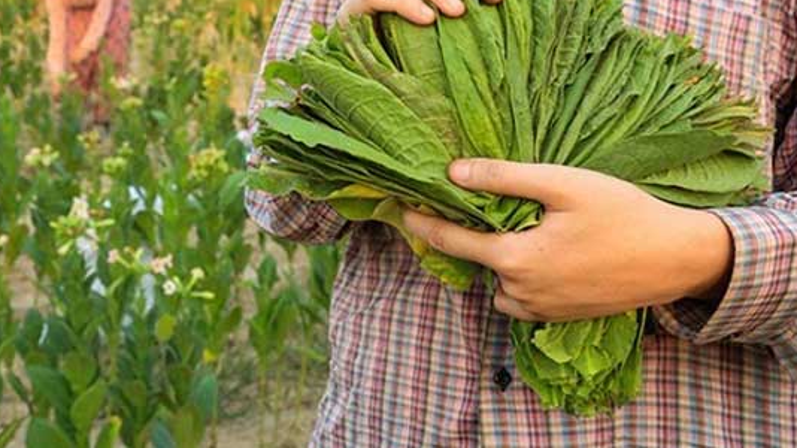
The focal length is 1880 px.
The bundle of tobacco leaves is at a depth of 1.041 m.
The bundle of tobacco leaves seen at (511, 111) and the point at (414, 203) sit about 0.074 m from each other.
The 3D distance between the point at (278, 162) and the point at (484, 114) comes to 0.125 m.
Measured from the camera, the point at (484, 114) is 1.034 m away.
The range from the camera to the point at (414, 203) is 1.038 m.
